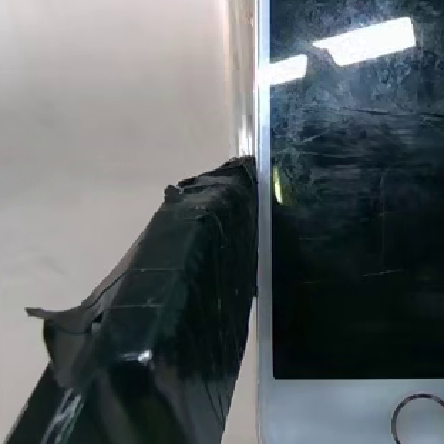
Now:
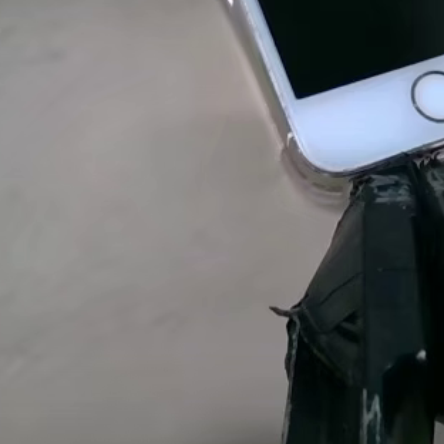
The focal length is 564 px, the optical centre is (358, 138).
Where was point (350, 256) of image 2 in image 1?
on the gripper
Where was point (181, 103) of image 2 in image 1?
hidden
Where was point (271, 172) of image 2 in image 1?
hidden
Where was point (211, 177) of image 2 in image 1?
hidden
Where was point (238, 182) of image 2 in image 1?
hidden
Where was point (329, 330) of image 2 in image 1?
on the gripper
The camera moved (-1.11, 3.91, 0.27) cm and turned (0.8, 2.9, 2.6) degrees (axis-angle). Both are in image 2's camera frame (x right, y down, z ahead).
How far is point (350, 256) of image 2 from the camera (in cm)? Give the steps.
Match in image 1: it moves with the camera, so can't triangulate
Estimated depth ≈ 6.8 cm
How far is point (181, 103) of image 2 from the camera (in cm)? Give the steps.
Match in image 1: hidden, so can't triangulate
Estimated depth ≈ 10.8 cm
